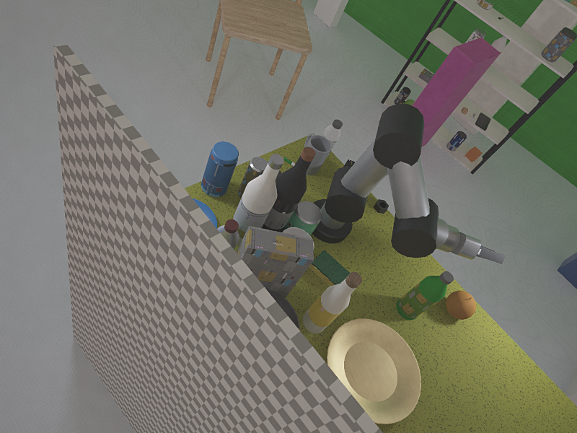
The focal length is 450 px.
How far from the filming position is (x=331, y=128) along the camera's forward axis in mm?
1395

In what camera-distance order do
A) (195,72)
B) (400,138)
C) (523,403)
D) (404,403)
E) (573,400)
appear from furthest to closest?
(195,72), (573,400), (523,403), (404,403), (400,138)

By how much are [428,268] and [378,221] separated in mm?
204

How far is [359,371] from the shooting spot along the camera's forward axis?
42.51 inches

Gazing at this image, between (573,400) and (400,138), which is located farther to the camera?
(573,400)

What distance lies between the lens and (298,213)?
3.804 ft

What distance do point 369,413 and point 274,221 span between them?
1.651 feet

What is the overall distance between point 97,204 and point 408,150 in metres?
0.639

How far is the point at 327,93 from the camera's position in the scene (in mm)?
2804

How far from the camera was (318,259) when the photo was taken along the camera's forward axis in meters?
1.201

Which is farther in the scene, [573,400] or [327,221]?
[573,400]

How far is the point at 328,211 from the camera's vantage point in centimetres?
119.7

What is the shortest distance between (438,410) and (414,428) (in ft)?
0.287

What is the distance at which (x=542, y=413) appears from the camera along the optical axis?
3.913 ft

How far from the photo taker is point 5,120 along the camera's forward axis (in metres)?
1.906

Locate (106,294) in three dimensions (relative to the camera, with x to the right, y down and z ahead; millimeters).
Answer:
(-400, 170, 996)

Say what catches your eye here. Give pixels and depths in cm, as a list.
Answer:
- jar [219,169]: 114.4 cm
- bottle [423,295]: 113.3 cm
- sponge [329,269]: 119.4 cm
- nut [381,206]: 141.0 cm

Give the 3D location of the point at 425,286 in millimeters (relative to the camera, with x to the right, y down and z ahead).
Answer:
(339, 175, 1127)
